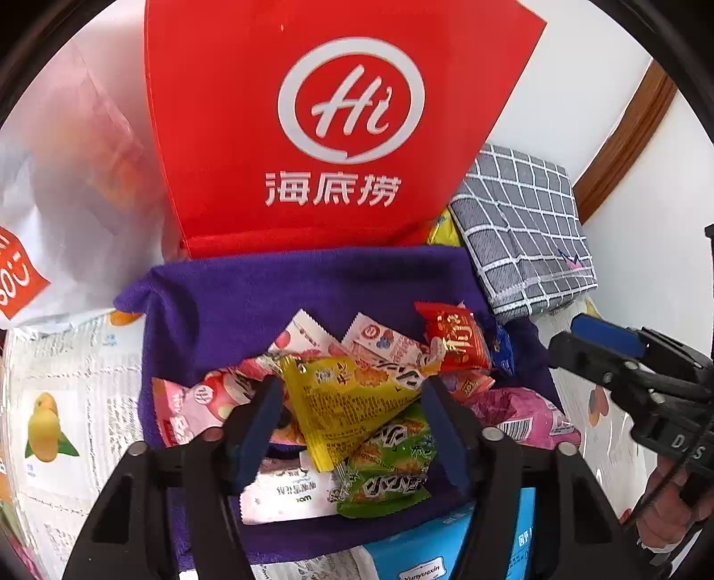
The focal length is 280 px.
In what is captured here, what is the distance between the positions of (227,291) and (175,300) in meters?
0.043

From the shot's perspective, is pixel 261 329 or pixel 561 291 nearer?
pixel 261 329

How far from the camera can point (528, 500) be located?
12.2 centimetres

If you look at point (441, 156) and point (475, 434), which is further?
point (441, 156)

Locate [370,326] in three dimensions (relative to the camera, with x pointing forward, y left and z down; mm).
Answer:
(219, -14, 14)

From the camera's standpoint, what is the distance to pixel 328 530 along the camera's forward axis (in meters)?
0.127

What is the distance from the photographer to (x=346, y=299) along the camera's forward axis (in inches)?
9.18

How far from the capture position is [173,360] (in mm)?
161

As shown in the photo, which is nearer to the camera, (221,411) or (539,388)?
(221,411)

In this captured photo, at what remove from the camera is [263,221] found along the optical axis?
18.7 centimetres

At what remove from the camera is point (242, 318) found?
203 millimetres

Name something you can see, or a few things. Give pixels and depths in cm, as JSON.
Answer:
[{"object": "purple cloth", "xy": [250, 295], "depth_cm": 20.8}, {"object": "snacks", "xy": [357, 402], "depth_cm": 13.8}]

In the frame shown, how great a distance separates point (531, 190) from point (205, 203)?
415 millimetres

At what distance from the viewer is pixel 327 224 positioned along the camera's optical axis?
0.676 feet

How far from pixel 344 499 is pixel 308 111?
21.7cm

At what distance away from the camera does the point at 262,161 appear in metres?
0.141

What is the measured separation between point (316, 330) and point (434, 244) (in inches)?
5.84

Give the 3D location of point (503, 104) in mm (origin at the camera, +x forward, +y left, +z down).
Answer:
(131, -108, -146)
